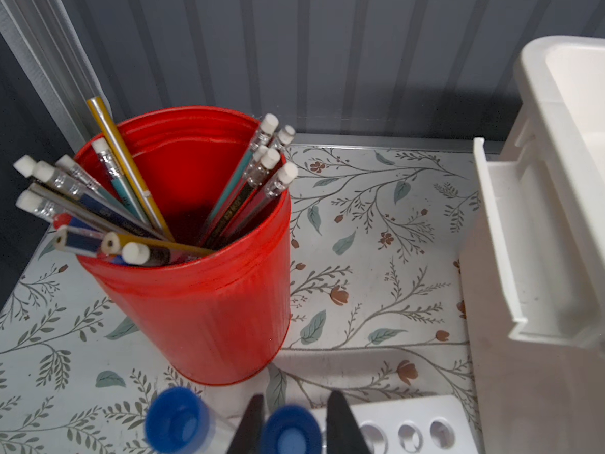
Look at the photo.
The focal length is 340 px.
If a horizontal line sweeps down the photo from its top edge, which would it touch first, the blue lid located at (292, 435) or the red cup located at (208, 308)?
the red cup
Pulled directly away from the camera, would the red cup located at (208, 308) lead the way ahead of the blue lid located at (292, 435)?
yes
Suppose you skip the blue lid located at (292, 435) except when it is farther from the camera than the red cup located at (208, 308). Do you skip the blue lid located at (292, 435)?
yes
